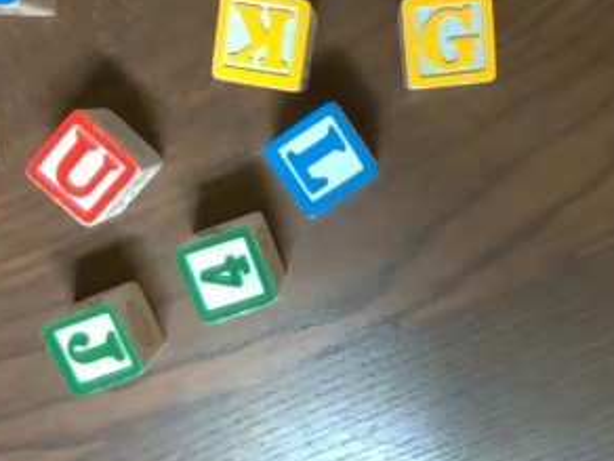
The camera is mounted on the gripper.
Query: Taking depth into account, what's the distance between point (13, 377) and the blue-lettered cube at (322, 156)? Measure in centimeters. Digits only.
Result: 16.8
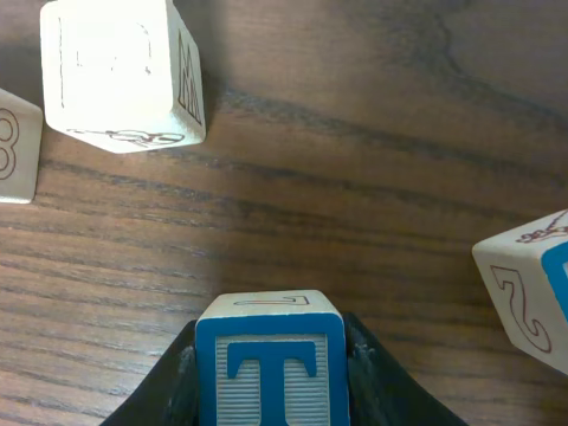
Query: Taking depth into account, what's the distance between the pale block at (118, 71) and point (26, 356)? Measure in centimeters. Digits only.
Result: 8.9
